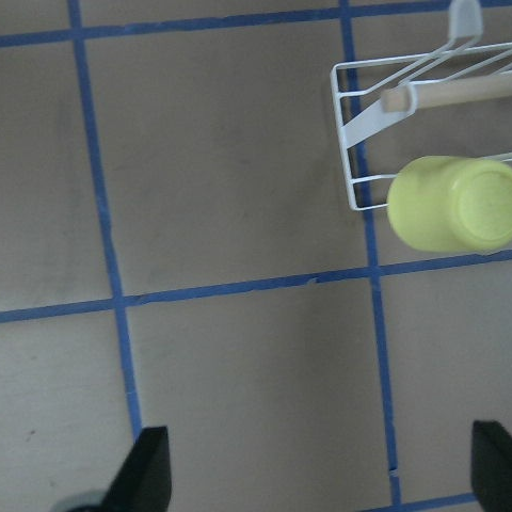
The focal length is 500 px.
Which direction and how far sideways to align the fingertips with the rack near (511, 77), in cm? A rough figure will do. Right 12 cm.
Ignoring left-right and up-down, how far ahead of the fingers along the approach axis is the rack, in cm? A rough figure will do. 15 cm.
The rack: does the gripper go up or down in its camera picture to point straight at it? Up.
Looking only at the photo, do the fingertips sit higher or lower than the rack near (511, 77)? Lower.
